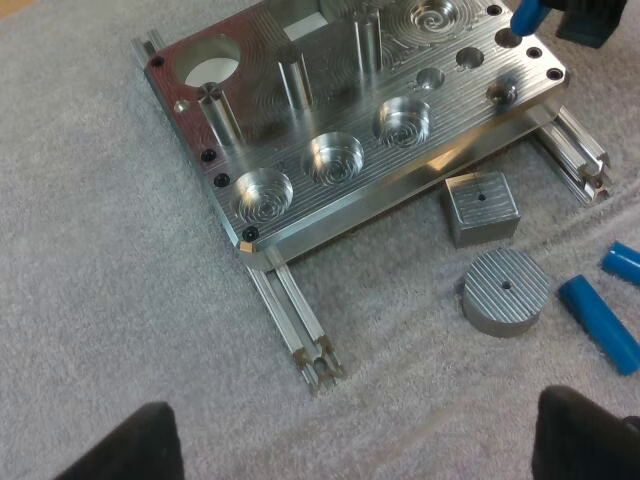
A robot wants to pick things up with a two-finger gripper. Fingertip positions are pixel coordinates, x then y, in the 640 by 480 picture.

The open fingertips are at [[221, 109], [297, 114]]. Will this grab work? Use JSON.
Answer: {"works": false, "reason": "finger_hits_object"}

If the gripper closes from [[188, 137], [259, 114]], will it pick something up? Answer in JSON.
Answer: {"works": true}

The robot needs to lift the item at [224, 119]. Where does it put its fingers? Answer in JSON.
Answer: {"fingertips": [[195, 133], [248, 109]]}

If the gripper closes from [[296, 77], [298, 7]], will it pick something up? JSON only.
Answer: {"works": false, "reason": "finger_hits_object"}

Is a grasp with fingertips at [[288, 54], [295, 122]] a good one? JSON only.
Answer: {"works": true}

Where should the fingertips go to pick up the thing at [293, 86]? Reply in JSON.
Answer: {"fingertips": [[269, 93], [324, 79]]}

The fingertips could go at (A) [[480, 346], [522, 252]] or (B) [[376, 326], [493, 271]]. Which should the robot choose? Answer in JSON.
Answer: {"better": "A", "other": "finger_hits_object"}

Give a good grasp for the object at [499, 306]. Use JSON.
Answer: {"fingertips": [[448, 277], [557, 319]]}

